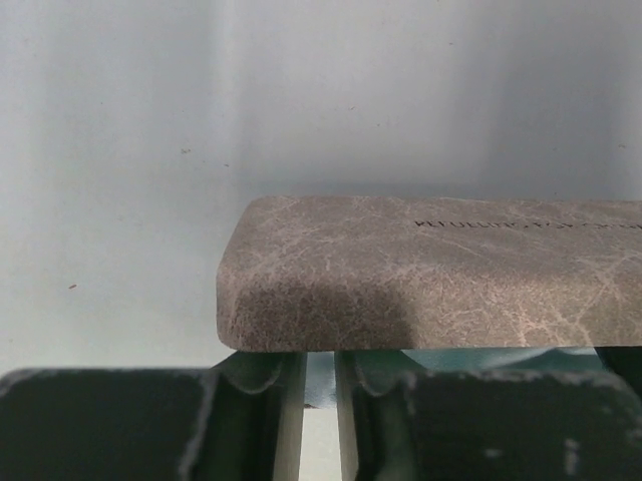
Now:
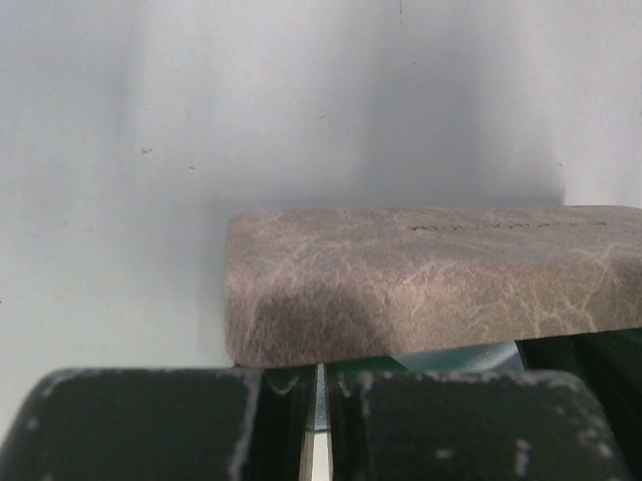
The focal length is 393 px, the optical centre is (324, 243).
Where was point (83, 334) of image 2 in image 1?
[139, 312]
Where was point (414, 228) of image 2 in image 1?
[419, 224]
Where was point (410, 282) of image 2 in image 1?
[384, 284]
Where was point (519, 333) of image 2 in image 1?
[501, 340]
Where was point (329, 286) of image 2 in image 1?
[303, 283]
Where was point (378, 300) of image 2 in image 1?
[351, 299]
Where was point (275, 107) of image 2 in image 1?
[302, 103]
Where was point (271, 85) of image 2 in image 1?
[298, 81]
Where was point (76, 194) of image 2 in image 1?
[129, 192]
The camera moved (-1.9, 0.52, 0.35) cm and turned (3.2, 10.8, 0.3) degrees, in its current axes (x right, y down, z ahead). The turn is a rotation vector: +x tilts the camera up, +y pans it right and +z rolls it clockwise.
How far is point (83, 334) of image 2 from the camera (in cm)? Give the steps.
Same point in image 1: (139, 312)
Lens distortion: small
Corrected for the turn = (139, 312) rotated by (-3.2, -10.8, -0.3) degrees = (36, 346)
Parallax in x = 36 - 83 = -47 px
Pixels from centre = 36 - 324 = -288 px
Depth = (focal length × move right - pixels from centre × move ahead) / parallax = (393 × (-1.9) - (-288) × 0.35) / (-47) = (-746.7 - (-100.8)) / (-47) = -645.9 / (-47) = 13.7 cm
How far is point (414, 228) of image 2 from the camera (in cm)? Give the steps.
Same point in image 1: (419, 224)
Lens distortion: small
Corrected for the turn = (419, 224) rotated by (-3.2, -10.8, -0.3) degrees = (343, 246)
Parallax in x = 343 - 414 = -71 px
Pixels from centre = 343 - 324 = 19 px
Depth = (focal length × move right - pixels from centre × move ahead) / parallax = (393 × (-1.9) - 19 × 0.35) / (-71) = (-746.7 - 6.65) / (-71) = -753.35 / (-71) = 10.6 cm
